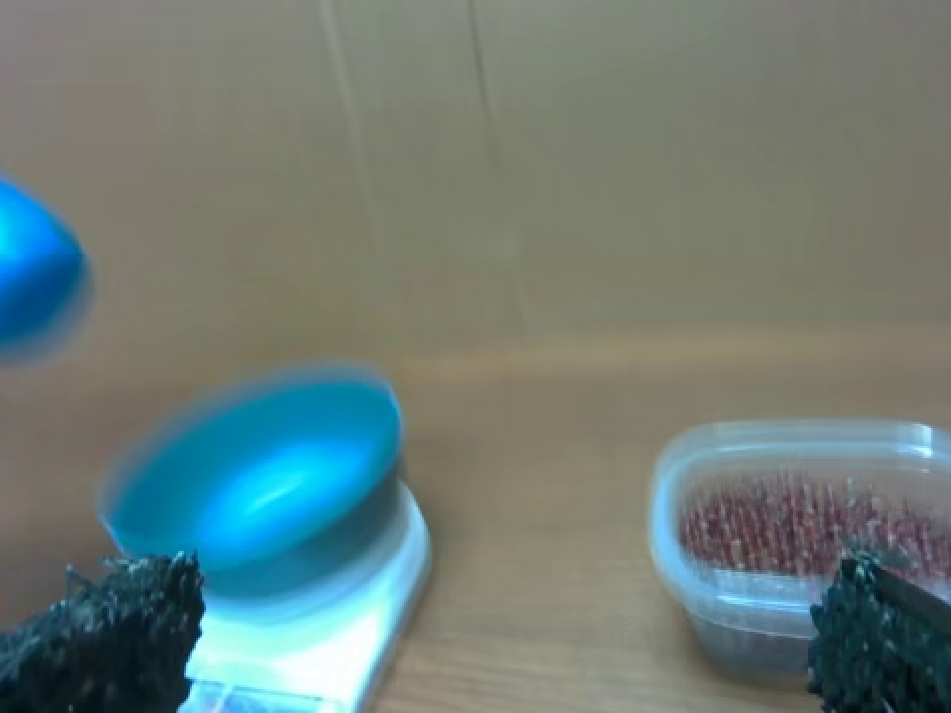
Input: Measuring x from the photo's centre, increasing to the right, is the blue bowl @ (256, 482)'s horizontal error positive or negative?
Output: Negative
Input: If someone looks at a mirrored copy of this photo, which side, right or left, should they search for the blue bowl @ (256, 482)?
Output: Right
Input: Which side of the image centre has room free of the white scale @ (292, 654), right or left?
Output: Right
